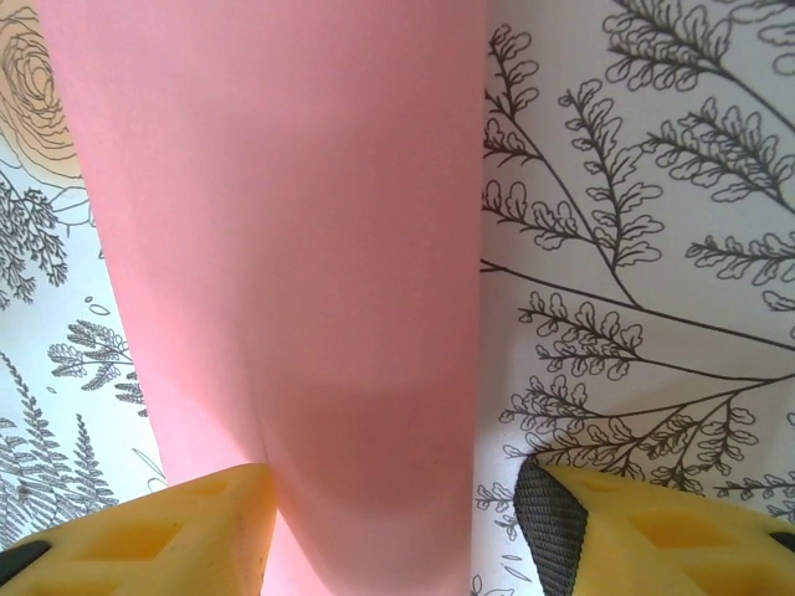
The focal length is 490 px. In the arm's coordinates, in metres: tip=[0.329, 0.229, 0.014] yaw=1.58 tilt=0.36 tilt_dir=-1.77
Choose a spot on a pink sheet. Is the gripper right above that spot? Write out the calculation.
Pink sheet: pixel (280, 152)
Where the gripper would land: (407, 482)
Gap right in the picture ≈ -0.020 m
Gap up in the picture ≈ 0.061 m
Picture right, in the arm's axes = (cos(yaw), sin(yaw)) = (cos(1.58), sin(1.58)) = (-0.009, 1.000)
Picture up, in the arm's axes = (-sin(yaw), cos(yaw)) = (-1.000, -0.009)
Move = gap right * picture right + gap up * picture up = -0.020 * (-0.009, 1.000) + 0.061 * (-1.000, -0.009) = (-0.061, -0.021) m
New position = tip + move = (0.329, 0.229) + (-0.061, -0.021) = (0.268, 0.208) m
Distance to move = sqrt((-0.061)^2 + (-0.021)^2) = 0.065 m
Lined up (within 0.02 m)? 0.065 >= 0.02, so no
